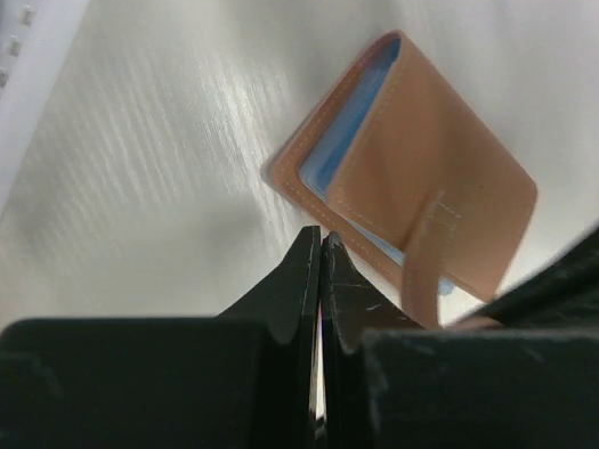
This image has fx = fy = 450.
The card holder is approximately 77mm in width.
